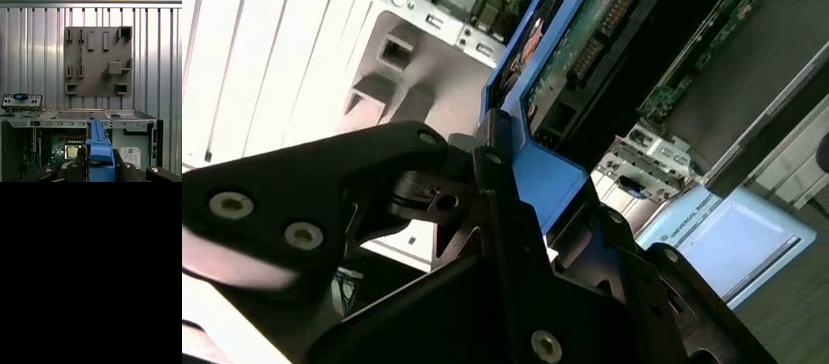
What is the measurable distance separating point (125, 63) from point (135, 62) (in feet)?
0.12

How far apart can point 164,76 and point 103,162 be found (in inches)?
16.98

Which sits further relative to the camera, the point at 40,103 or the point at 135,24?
the point at 135,24

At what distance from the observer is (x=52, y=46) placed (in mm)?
470

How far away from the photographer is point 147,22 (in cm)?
47.6

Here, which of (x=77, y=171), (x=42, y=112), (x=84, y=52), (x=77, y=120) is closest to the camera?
(x=77, y=171)

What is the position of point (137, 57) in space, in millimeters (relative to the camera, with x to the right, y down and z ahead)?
(145, -105, 475)

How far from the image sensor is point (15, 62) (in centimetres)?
46.9

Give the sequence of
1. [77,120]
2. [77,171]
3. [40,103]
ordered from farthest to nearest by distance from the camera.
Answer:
1. [40,103]
2. [77,120]
3. [77,171]

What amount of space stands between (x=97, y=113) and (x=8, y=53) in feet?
1.11

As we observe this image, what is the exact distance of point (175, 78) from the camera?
0.48m

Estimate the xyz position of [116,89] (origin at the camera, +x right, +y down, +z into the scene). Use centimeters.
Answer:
(7.6, -0.5, 45.1)

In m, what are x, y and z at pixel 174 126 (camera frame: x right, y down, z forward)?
(0.267, 0.113, 0.478)

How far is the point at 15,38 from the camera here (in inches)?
18.45

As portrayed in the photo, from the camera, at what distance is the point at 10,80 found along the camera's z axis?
469mm

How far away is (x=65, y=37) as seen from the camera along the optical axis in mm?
463

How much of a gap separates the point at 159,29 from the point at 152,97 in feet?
0.72

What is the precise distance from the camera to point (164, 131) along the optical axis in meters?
0.48

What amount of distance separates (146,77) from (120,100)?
0.11 metres

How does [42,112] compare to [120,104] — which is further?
[120,104]

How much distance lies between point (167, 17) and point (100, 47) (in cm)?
23.8

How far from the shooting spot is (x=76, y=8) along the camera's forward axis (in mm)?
471

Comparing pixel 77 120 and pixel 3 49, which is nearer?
pixel 77 120
